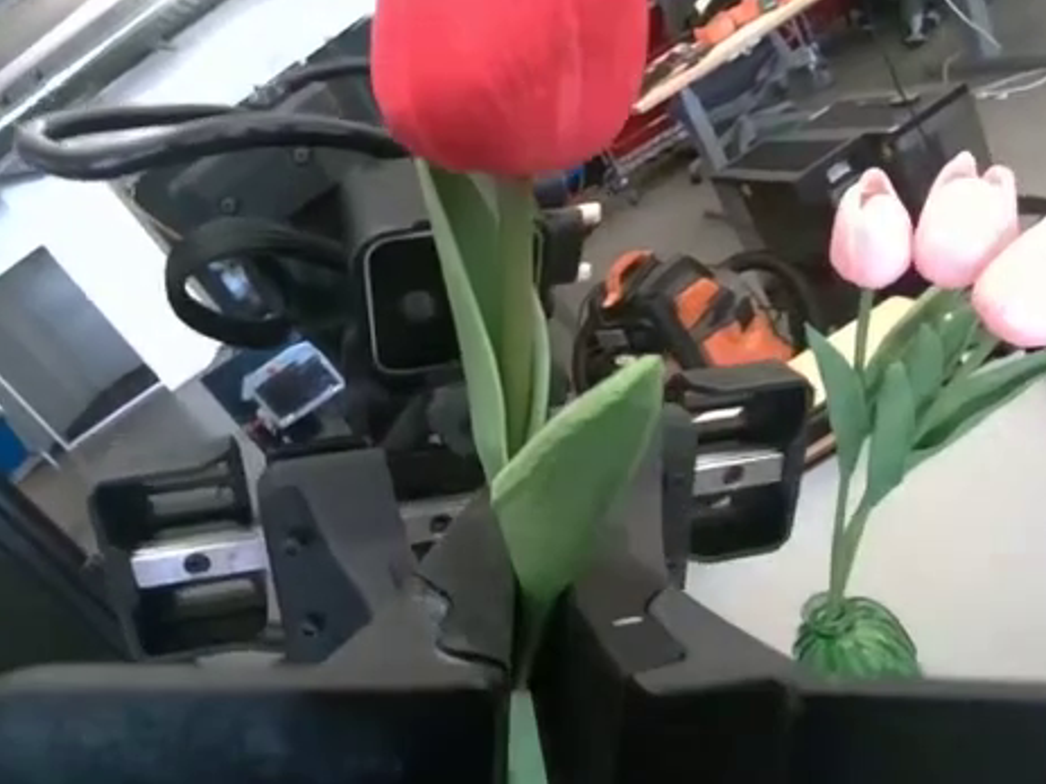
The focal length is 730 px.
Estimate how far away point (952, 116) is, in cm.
188.0
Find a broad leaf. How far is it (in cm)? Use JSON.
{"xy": [846, 403], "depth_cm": 33.1}
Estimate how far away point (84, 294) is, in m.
4.30
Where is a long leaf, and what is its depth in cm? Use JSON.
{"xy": [561, 484], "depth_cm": 8.0}
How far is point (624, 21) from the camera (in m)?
0.08
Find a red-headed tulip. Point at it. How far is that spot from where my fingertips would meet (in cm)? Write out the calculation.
Where the fingertips would meet: pixel (520, 509), depth ~ 10.9 cm
Red-headed tulip: pixel (509, 53), depth ~ 7.6 cm
Forward = object depth - fingertip depth = 7.6 - 10.9 = -3.3 cm
Right of the fingertips ~ -0.4 cm
Down from the fingertips ~ -5.3 cm
Straight-line distance = sqrt(forward**2 + right**2 + down**2) = sqrt((-3.3)**2 + (-0.4)**2 + (-5.3)**2) = 6.3 cm
